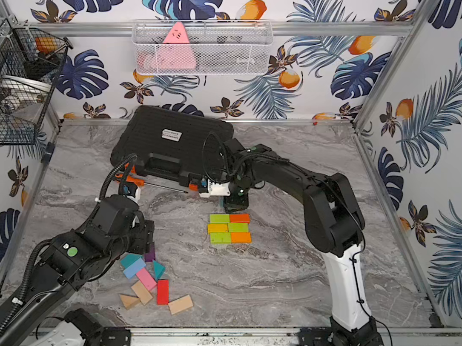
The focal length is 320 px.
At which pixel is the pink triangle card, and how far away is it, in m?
(176, 47), 0.940 m
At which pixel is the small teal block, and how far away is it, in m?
(159, 270), 0.861 m
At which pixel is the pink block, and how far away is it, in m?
(146, 278), 0.857 m
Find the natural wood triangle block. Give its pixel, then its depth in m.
(128, 301), 0.811 m
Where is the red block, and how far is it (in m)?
(163, 284), 0.845 m
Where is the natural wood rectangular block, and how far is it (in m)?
(176, 305), 0.815 m
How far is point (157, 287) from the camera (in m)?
0.843
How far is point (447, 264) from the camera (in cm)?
83.4
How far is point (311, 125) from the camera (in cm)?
125.9
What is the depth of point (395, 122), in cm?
105.8
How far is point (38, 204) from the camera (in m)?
1.015
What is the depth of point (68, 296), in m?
0.493
